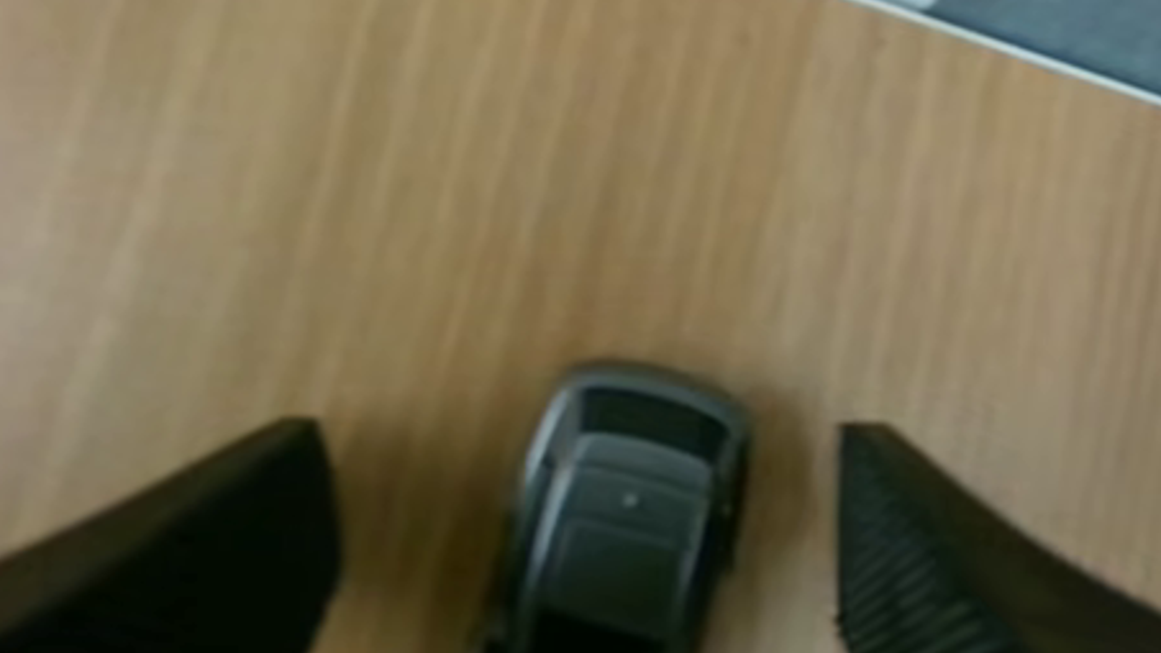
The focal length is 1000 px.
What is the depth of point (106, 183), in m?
0.123
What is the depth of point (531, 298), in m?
0.130
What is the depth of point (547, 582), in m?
0.106
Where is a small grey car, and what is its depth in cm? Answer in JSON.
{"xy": [601, 582], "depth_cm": 10.6}
